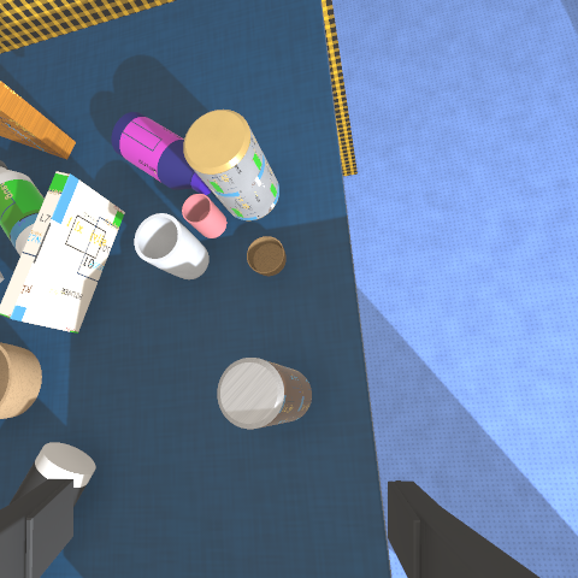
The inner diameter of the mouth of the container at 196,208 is 0.03 metres.
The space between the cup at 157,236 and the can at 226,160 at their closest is 0.05 metres.
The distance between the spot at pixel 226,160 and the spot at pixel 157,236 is 0.13 metres.
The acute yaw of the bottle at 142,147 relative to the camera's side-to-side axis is 36 degrees.
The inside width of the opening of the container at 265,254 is 0.04 metres.
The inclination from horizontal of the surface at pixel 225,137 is 0 degrees.
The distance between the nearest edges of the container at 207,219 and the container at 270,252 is 0.05 metres.
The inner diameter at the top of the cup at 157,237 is 0.04 metres.
